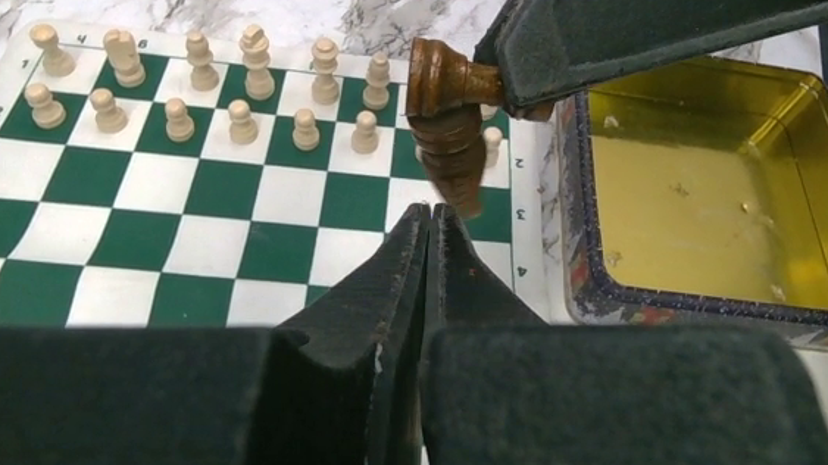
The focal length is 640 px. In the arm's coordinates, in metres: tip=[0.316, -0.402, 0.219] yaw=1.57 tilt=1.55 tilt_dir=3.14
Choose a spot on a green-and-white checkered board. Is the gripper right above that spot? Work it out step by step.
Green-and-white checkered board: pixel (78, 225)
Going straight down, the gripper lands at: (390, 434)
Error right in the image ≈ -0.171 m
Error up in the image ≈ 0.097 m
Image right, in the arm's axes = (cos(yaw), sin(yaw)) = (cos(1.57), sin(1.57)) = (0.001, 1.000)
Image up, in the arm's axes = (-sin(yaw), cos(yaw)) = (-1.000, 0.001)
Move = error right × image right + error up × image up = -0.171 × (0.001, 1.000) + 0.097 × (-1.000, 0.001) = (-0.097, -0.171) m
New position = tip + move = (0.316, -0.402) + (-0.097, -0.171) = (0.219, -0.573) m
Length of the move = √((-0.097)² + (-0.171)²) = 0.197 m
Lined up (within 0.02 m)? 0.197 ≥ 0.02, so no
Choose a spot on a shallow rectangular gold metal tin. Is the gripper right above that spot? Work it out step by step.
Shallow rectangular gold metal tin: pixel (724, 225)
Going straight down, the gripper lands at: (390, 434)
Error right in the image ≈ 0.202 m
Error up in the image ≈ 0.128 m
Image right, in the arm's axes = (cos(yaw), sin(yaw)) = (cos(1.57), sin(1.57)) = (0.001, 1.000)
Image up, in the arm's axes = (-sin(yaw), cos(yaw)) = (-1.000, 0.001)
Move = error right × image right + error up × image up = 0.202 × (0.001, 1.000) + 0.128 × (-1.000, 0.001) = (-0.128, 0.202) m
New position = tip + move = (0.316, -0.402) + (-0.128, 0.202) = (0.188, -0.200) m
Length of the move = √((-0.128)² + 0.202²) = 0.239 m
Lined up (within 0.02 m)? 0.239 ≥ 0.02, so no
